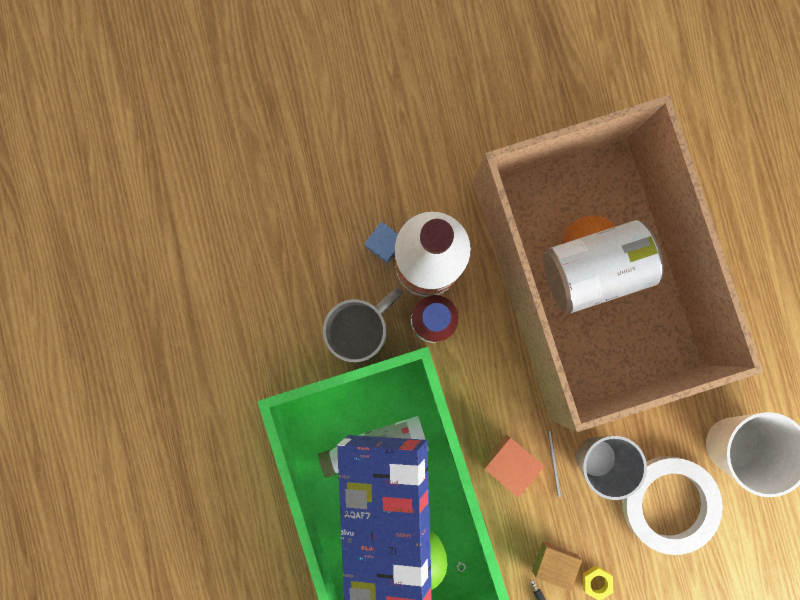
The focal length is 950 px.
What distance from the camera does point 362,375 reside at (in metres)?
1.063

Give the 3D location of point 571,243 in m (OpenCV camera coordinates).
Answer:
(0.183, -0.060, 1.018)

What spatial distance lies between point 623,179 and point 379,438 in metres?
0.431

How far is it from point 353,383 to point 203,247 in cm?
24.4

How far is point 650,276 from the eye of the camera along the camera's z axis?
1009 mm

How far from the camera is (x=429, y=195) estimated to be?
114.9cm

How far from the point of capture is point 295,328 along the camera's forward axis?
1.141 metres

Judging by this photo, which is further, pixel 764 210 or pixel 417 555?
pixel 764 210

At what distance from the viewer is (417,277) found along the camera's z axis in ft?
3.105

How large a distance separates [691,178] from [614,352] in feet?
0.816

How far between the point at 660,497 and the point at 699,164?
402 mm

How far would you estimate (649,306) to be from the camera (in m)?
1.139

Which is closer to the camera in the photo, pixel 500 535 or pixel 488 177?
pixel 488 177

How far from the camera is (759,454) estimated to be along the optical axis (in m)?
1.121

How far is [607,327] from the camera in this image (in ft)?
3.733

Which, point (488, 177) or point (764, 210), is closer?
point (488, 177)

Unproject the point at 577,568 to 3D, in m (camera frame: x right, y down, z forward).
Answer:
(0.203, 0.308, 1.092)

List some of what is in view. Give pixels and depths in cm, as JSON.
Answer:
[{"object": "block", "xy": [382, 242], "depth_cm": 111.2}, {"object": "can", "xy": [603, 266], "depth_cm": 99.6}]
